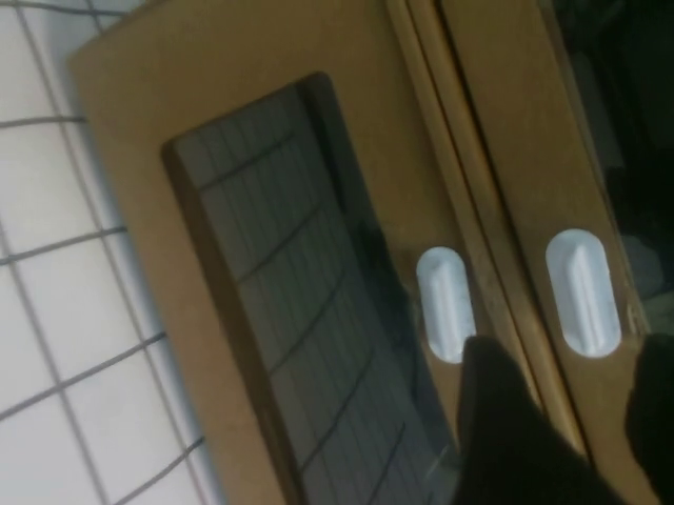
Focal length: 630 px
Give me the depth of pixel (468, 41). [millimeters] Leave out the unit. 190
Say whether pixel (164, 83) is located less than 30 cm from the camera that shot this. Yes.
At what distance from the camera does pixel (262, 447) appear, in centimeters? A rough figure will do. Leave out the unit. 25
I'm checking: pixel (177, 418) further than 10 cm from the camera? Yes.
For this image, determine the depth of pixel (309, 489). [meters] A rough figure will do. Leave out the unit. 0.24
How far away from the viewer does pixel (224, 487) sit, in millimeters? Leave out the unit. 260
